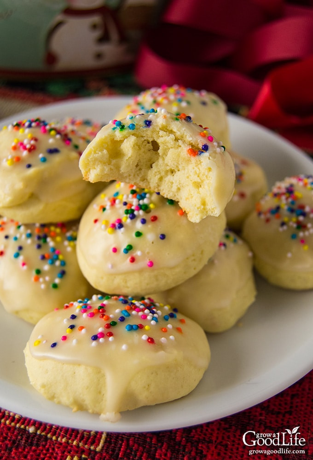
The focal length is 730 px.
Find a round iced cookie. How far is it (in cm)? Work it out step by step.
Position in the image: (115, 355)
Edges: (26, 358), (209, 352)
Size in the image = √((209 − 26)² + (358 − 352)²) = 183 px
Real size ≈ 5.3 cm
Distance from the camera = focal length × real size ÷ size in the image = 730 × 5.3 ÷ 183 = 21.1 cm
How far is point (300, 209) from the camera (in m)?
0.259
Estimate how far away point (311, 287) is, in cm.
25.1
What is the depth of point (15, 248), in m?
0.244
